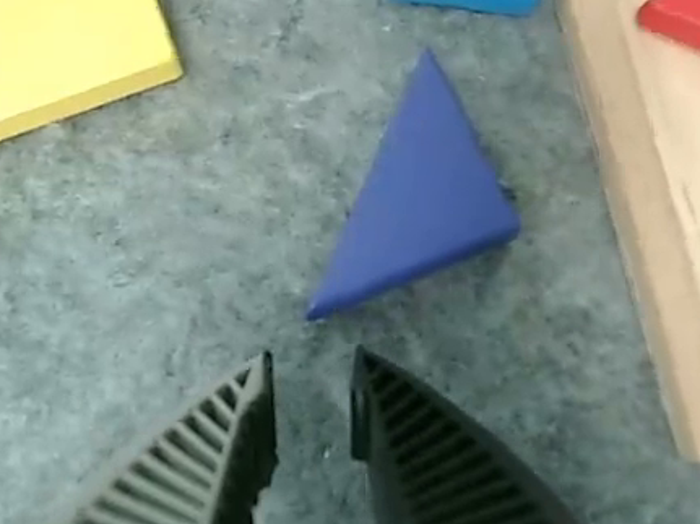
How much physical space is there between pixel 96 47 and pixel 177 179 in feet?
0.111

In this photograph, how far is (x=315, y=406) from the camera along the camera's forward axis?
145 millimetres

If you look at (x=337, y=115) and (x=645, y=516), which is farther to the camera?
(x=337, y=115)

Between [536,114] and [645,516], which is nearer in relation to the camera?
[645,516]

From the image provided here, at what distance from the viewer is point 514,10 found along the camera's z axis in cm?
16.7

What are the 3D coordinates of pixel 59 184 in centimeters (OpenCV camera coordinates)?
(-6.3, -1.7, 16.0)

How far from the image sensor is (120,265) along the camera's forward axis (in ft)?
0.507

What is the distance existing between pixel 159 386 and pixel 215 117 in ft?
0.197

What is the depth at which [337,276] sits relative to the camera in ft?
0.481

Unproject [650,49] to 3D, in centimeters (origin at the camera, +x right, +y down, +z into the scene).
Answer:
(6.6, -4.6, 16.0)

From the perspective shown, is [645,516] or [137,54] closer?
[645,516]

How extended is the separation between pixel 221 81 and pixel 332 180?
3.5 cm

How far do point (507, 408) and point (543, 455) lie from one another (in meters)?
0.011

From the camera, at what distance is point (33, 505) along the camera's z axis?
0.466 ft

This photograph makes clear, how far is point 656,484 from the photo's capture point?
5.48 inches

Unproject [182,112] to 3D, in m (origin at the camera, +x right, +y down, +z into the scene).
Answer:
(-0.037, -0.033, 0.164)

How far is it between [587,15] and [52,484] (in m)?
0.147

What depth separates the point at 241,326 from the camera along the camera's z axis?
15.0 centimetres

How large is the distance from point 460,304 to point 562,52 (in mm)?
64

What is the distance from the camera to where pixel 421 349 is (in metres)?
0.148

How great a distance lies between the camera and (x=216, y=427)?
10.5 cm
